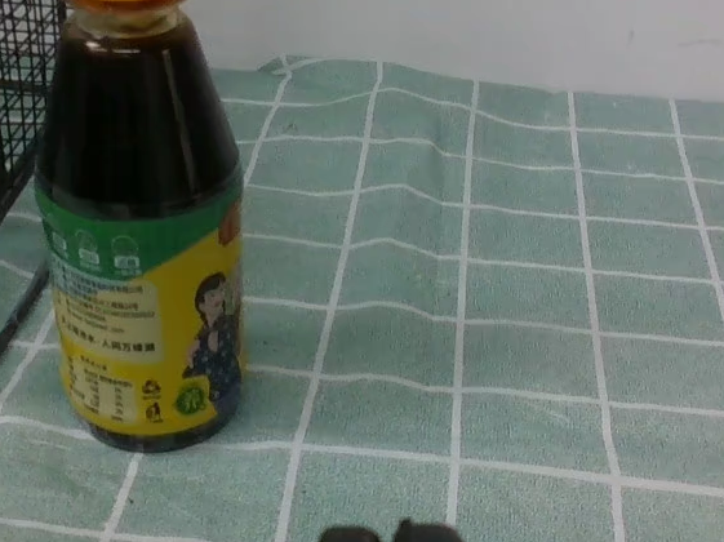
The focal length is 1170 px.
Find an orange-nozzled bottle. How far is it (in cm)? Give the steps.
Location: (143, 173)
Edges: (42, 139), (234, 137)
Size in pixels = sqrt((234 - 42)^2 + (139 - 137)^2) = 192 px
Physical size: about 5.1 cm
Distance = focal length * physical size / size in pixels = 1170 * 5.1 / 192 = 31.1 cm
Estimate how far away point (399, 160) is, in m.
0.508
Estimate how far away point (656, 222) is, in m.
0.484
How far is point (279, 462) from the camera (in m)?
0.361
